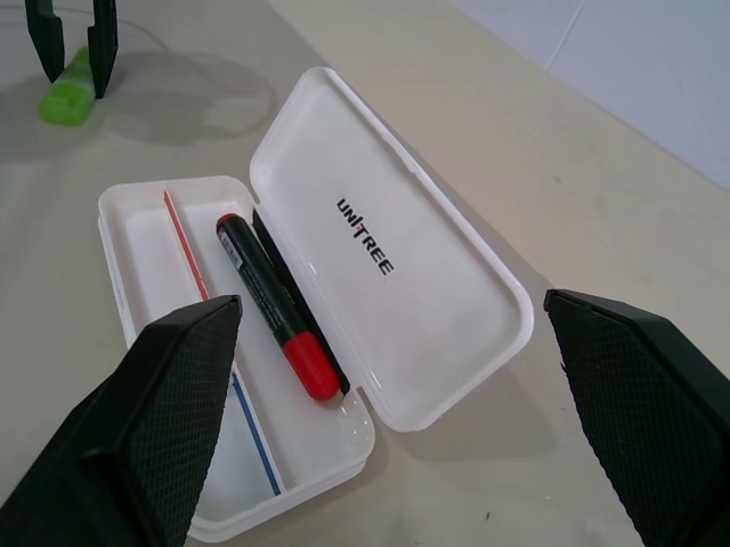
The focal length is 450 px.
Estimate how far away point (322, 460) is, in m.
0.194
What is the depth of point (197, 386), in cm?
7.7
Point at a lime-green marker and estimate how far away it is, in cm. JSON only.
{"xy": [66, 103], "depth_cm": 29.2}
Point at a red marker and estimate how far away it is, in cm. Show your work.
Position in the image: (302, 350)
Opposite edges: (263, 315), (290, 300)
Size in pixels = sqrt((290 - 263)**2 + (315 - 300)**2) = 31 px
Actual size ~ 1.5 cm
Depth = focal length * actual size / size in pixels = 450 * 1.5 / 31 = 21.8 cm
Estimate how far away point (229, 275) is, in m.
0.250
